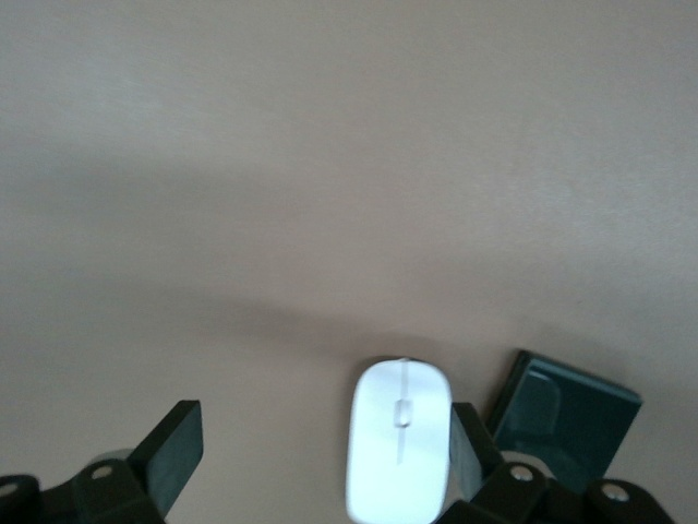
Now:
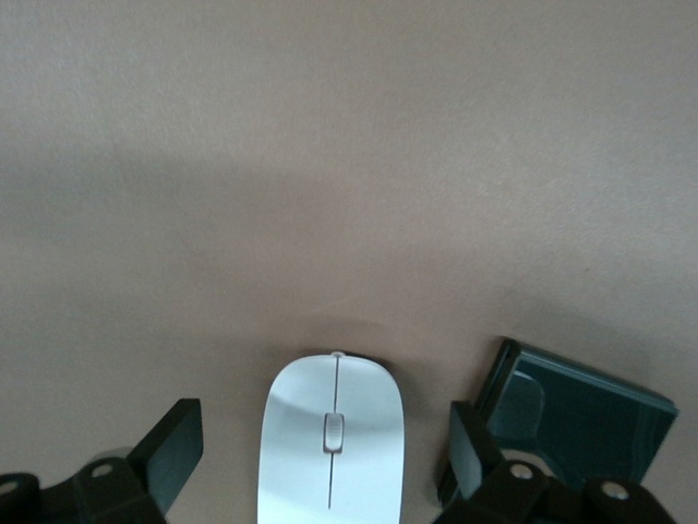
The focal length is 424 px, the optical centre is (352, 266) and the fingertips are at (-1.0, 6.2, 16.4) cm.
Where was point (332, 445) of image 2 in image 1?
[402, 421]
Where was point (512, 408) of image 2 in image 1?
[530, 406]
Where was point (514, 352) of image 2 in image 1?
[527, 359]
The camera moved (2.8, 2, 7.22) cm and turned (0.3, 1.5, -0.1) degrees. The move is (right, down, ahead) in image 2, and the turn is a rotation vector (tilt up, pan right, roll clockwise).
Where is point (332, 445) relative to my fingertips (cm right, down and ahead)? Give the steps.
In image 1: (402, 421)
Lens distortion: small
Without the rotation = (402, 421) rotated by (-0.3, -1.5, 0.1) degrees = (391, 423)
Disparity in x = 391 - 332 = 59 px
Pixels from centre = 391 - 352 = 39 px
Depth = (focal length * move right - pixels from centre * move ahead) / disparity = (424 * 2.8 - 39 * 7.22) / 59 = (1187.2 - 281.58) / 59 = 905.62 / 59 = 15.3 cm
Right of the camera = (x - centre x) * depth / focal length = (332 - 352) * 15.3 / 424 = -0.7 cm
Down from the camera = (y - centre y) * depth / focal length = (445 - 266) * 15.3 / 424 = 6.5 cm
Offset = (right, down, depth) - fingertips = (-0.7, 6.5, 15.3) - (-1.0, 6.2, 16.4) = (0.3, 0.3, -1.1) cm
Would the fingertips close on that exact spot? yes
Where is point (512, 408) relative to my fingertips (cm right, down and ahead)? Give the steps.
In image 1: (530, 406)
Lens distortion: small
Without the rotation = (530, 406) rotated by (-0.3, -1.5, 0.1) degrees = (517, 407)
Disparity in x = 517 - 512 = 5 px, too small to triangulate
Depth ~ 16.7 cm
Right of the camera = (x - centre x) * depth / focal length = (512 - 352) * 16.7 / 424 = 6.3 cm
Down from the camera = (y - centre y) * depth / focal length = (408 - 266) * 16.7 / 424 = 5.6 cm
Offset = (right, down, depth) - fingertips = (6.3, 5.6, 16.7) - (-1.0, 6.2, 16.4) = (7.3, -0.6, 0.3) cm
Would the fingertips close on that exact spot? no
